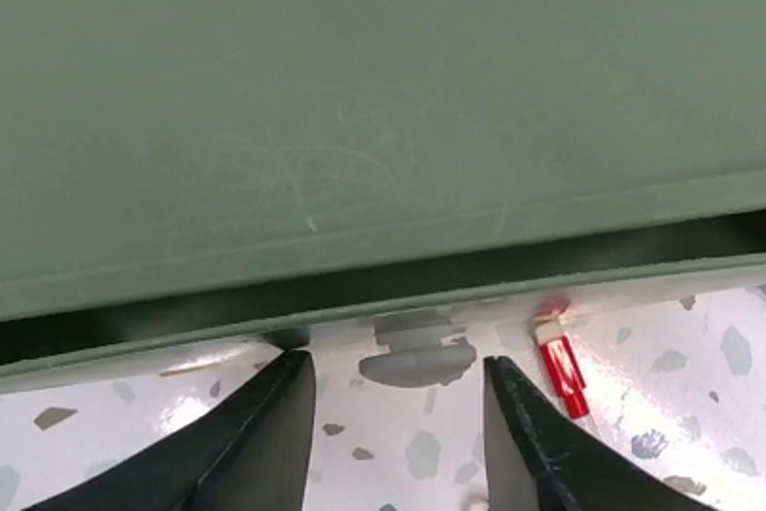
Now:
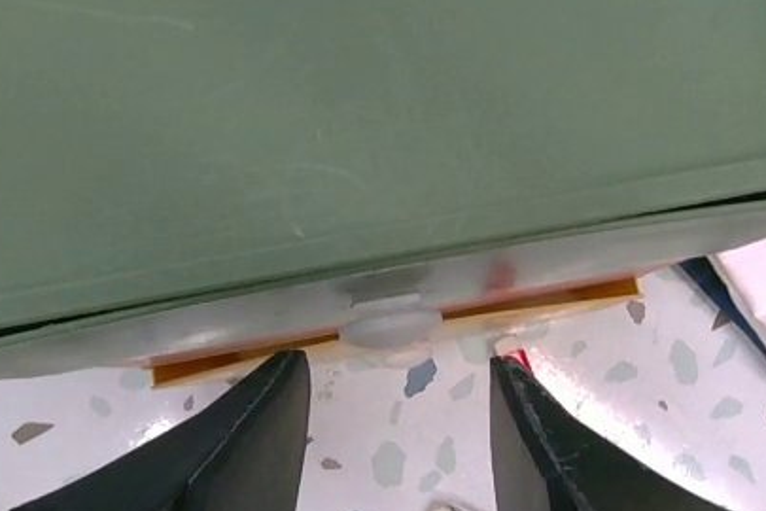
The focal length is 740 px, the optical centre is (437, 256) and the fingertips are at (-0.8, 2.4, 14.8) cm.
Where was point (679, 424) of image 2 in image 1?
[731, 417]
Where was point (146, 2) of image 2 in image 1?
out of view
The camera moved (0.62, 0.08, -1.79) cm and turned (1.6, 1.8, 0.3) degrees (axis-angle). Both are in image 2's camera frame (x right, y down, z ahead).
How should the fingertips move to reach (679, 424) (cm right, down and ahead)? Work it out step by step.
Match in image 1: (731, 417)
Lens distortion: small
Corrected for the turn = (731, 417) rotated by (-1.6, -1.8, -0.3) degrees = (707, 435)
Disparity in x = 707 - 679 = 28 px
Pixels from centre = 707 - 437 = 270 px
Depth = (focal length × move right - pixels from centre × move ahead) / disparity = (740 × 0.62 - 270 × (-1.79)) / 28 = (458.8 - (-483.3)) / 28 = 942.1 / 28 = 33.6 cm
Right of the camera = (x - centre x) × depth / focal length = (679 - 437) × 33.6 / 740 = 11.0 cm
Down from the camera = (y - centre y) × depth / focal length = (424 - 256) × 33.6 / 740 = 7.6 cm
From the fingertips = (right, down, depth) - fingertips = (11.0, 7.6, 33.6) - (-0.8, 2.4, 14.8) = (11.8, 5.2, 18.8) cm
Between the fingers? no
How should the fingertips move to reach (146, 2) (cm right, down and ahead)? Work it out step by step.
Match in image 1: out of view, so can't triangulate
Depth ≈ 12.8 cm
Right of the camera = (x - centre x) × depth / focal length = (146 - 437) × 12.8 / 740 = -5.0 cm
Down from the camera = (y - centre y) × depth / focal length = (2 - 256) × 12.8 / 740 = -4.4 cm
From the fingertips = (right, down, depth) - fingertips = (-5.0, -4.4, 12.8) - (-0.8, 2.4, 14.8) = (-4.2, -6.8, -2.0) cm
Between the fingers? no
